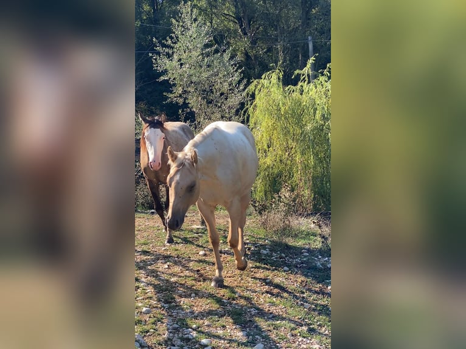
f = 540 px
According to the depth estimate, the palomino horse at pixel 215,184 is 489 centimetres from the camera.
